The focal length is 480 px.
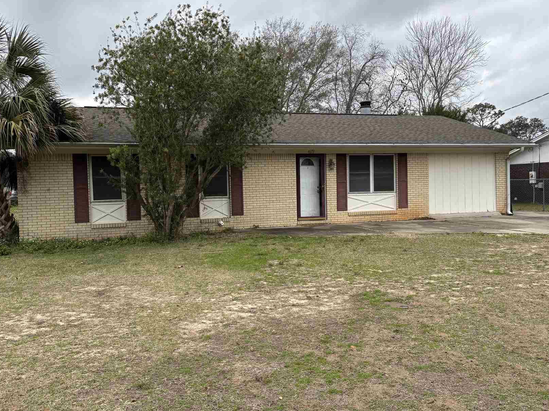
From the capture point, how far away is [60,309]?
5.44 metres

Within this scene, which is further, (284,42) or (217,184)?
(284,42)

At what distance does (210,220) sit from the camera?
1275 centimetres

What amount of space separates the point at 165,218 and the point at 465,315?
7382 millimetres

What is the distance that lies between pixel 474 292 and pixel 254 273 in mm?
3051

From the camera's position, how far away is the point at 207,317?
16.5 ft

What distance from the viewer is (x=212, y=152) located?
34.1 feet

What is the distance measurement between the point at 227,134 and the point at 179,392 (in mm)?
7541

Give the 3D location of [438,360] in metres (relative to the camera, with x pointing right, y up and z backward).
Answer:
(1.28, -1.21, -3.80)

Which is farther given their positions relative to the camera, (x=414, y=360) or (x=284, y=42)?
(x=284, y=42)

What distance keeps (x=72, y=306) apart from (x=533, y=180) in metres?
21.6

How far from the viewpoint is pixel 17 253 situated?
31.6 ft

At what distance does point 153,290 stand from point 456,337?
3.78 metres

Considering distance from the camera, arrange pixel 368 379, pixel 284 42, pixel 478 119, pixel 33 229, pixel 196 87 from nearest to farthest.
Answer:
pixel 368 379
pixel 196 87
pixel 33 229
pixel 284 42
pixel 478 119

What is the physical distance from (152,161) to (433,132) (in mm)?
9669

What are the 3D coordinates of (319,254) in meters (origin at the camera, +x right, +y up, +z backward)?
(0.81, -0.89, -8.79)

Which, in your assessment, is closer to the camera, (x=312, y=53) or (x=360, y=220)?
(x=360, y=220)

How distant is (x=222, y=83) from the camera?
9.53 meters

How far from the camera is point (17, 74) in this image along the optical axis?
9.92 metres

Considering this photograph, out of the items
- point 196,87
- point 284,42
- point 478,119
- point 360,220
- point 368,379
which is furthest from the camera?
point 478,119

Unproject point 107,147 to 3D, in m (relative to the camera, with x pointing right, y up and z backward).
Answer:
(-3.98, 1.39, -11.27)

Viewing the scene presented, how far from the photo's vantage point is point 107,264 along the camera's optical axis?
8267mm

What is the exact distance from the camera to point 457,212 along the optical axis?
1518 cm
